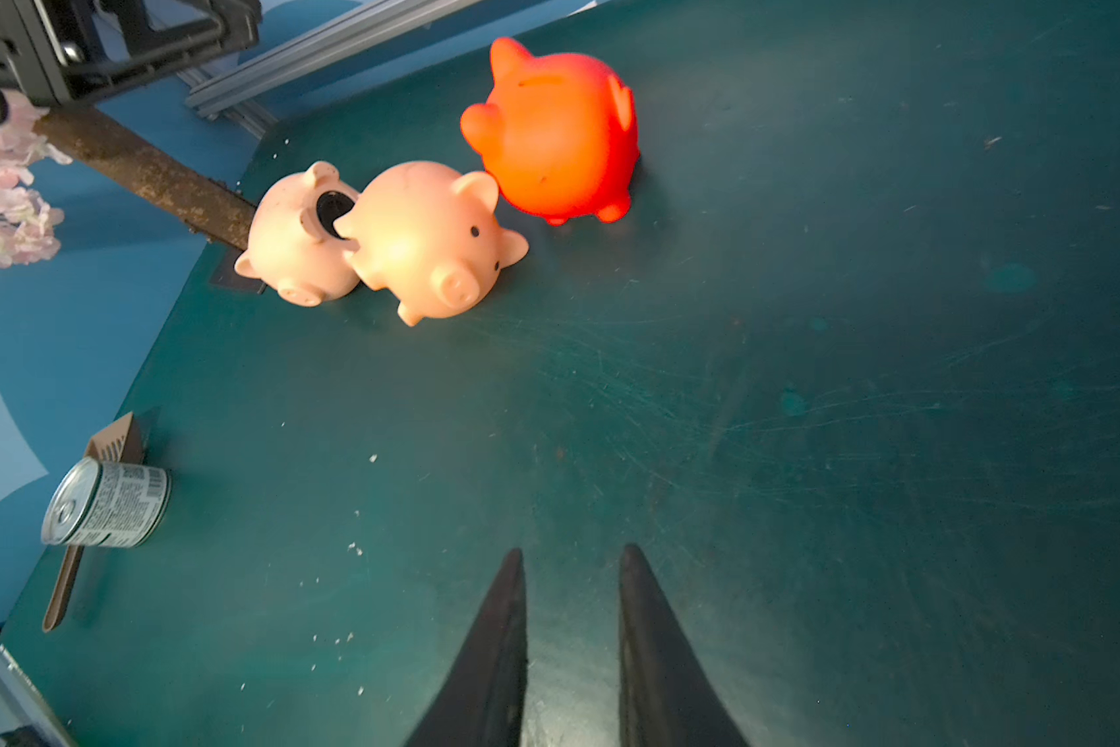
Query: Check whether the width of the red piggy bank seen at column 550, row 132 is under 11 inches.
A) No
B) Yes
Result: B
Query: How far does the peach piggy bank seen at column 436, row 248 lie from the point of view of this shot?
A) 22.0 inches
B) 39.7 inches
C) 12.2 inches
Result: C
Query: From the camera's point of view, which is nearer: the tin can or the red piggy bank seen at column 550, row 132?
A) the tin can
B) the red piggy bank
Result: B
